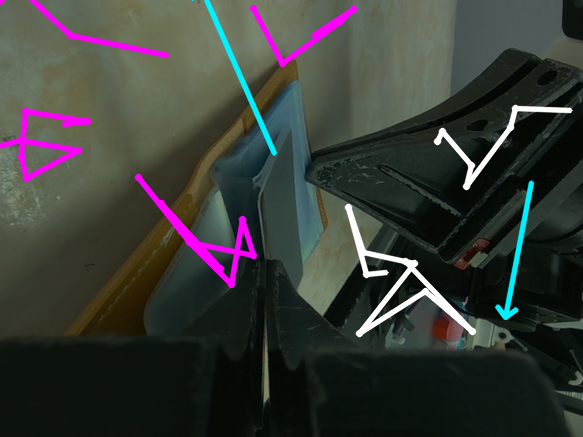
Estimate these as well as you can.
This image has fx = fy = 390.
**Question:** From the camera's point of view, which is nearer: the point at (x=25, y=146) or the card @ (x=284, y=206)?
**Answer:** the point at (x=25, y=146)

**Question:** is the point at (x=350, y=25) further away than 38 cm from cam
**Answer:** no

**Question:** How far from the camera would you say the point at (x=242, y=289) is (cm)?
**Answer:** 10.7 cm

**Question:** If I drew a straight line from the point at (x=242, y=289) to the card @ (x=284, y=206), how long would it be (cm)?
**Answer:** 6.6 cm

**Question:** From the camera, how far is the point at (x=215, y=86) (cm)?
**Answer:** 14.3 cm

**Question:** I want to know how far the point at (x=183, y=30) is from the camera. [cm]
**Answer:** 12.6 cm

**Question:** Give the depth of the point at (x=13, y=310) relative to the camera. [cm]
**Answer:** 9.1 cm

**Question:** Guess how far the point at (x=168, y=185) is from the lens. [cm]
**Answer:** 13.0 cm

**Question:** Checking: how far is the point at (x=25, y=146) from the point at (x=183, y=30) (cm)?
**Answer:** 6.4 cm

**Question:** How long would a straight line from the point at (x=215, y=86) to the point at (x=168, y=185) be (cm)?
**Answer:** 4.2 cm

